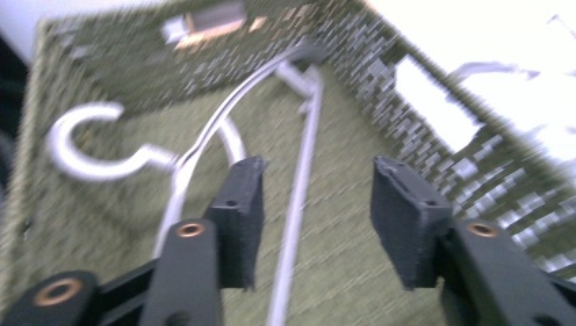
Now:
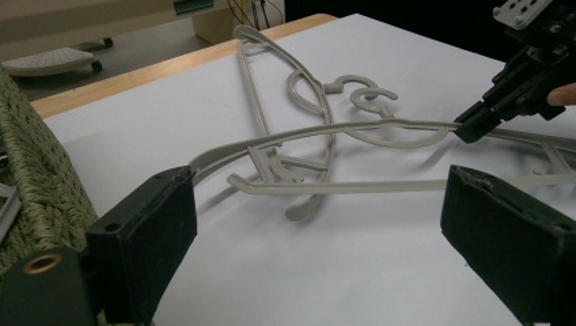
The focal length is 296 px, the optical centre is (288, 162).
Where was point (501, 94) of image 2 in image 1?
out of view
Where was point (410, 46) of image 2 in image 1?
out of view
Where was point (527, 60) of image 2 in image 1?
out of view
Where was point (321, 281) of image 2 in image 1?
out of view
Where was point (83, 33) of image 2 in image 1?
out of view
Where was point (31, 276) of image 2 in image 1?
on the gripper
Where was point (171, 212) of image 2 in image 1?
on the gripper
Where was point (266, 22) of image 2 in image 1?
out of view
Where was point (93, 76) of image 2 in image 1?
out of view
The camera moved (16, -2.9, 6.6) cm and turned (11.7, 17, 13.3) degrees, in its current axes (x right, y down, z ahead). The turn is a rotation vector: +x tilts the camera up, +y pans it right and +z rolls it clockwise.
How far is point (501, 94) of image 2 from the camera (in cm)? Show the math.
In image 1: out of view, so can't triangulate
Depth by eye ~ 30.0 cm
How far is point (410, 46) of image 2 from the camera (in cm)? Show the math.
In image 1: out of view, so can't triangulate
Depth by eye ~ 53.7 cm
